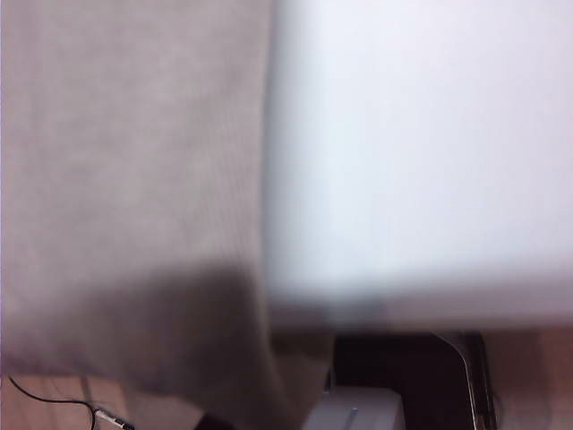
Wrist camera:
**Question:** Estimate the camera's range to pixel <53, 410>.
**Answer:** Estimated at 121.0 centimetres.

**Question:** i need the depth for pixel <511, 107>
**Answer:** It's about 4.1 centimetres away.

**Question:** Tell me the distance between the camera and pixel <61, 396>.
**Answer:** The camera is 118.4 centimetres from pixel <61, 396>.

